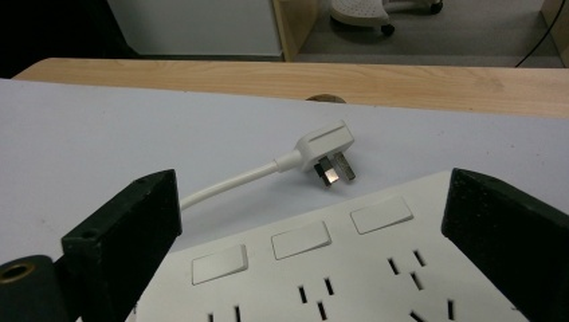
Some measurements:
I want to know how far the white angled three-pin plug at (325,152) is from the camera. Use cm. About 18.3 cm.
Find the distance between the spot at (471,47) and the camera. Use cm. About 132.6 cm.
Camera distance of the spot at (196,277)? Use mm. About 147 mm.
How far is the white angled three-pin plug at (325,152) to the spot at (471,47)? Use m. About 1.505 m.
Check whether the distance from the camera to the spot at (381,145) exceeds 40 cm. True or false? False.
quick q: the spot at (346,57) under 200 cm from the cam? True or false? True.
